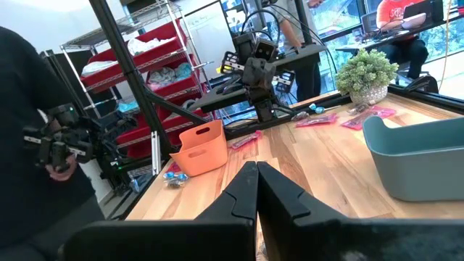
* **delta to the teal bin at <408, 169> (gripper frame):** right: 18.7 centimeters, down: 8.1 centimeters, forward: 14.2 centimeters
